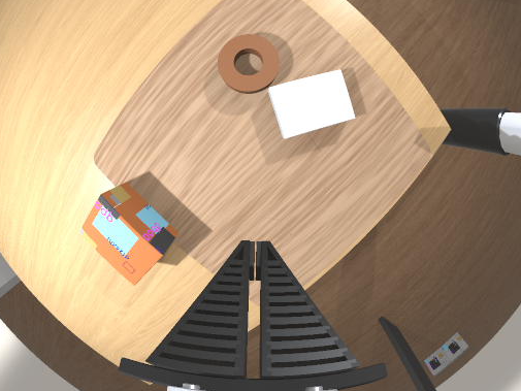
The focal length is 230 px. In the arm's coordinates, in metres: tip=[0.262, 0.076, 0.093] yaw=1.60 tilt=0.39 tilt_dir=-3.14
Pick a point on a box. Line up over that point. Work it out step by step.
Box: at (311, 103)
Spot straight below the gripper: (255, 176)
Gap right in the picture ≈ 0.058 m
Gap up in the picture ≈ 0.086 m
Picture right, in the arm's axes = (cos(yaw), sin(yaw)) = (cos(1.60), sin(1.60)) = (-0.029, 1.000)
Picture up, in the arm's axes = (-sin(yaw), cos(yaw)) = (-1.000, -0.029)
Move = gap right × picture right + gap up × picture up = 0.058 × (-0.029, 1.000) + 0.086 × (-1.000, -0.029) = (-0.088, 0.056) m
Goal = tip + move = (0.262, 0.076) + (-0.088, 0.056) = (0.174, 0.132) m
Length of the move = √((-0.088)² + 0.056²) = 0.104 m
Lined up already (within 0.02 m)? 0.104 ≥ 0.02, so no
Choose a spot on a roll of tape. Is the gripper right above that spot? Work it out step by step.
Roll of tape: at (243, 49)
Spot straight below the gripper: (255, 176)
Gap right in the picture ≈ -0.016 m
Gap up in the picture ≈ 0.147 m
Picture right, in the arm's axes = (cos(yaw), sin(yaw)) = (cos(1.60), sin(1.60)) = (-0.029, 1.000)
Picture up, in the arm's axes = (-sin(yaw), cos(yaw)) = (-1.000, -0.029)
Move = gap right × picture right + gap up × picture up = -0.016 × (-0.029, 1.000) + 0.147 × (-1.000, -0.029) = (-0.147, -0.020) m
Goal = tip + move = (0.262, 0.076) + (-0.147, -0.020) = (0.115, 0.056) m
Length of the move = √((-0.147)² + (-0.020)²) = 0.148 m
Lined up (within 0.02 m)? 0.148 ≥ 0.02, so no
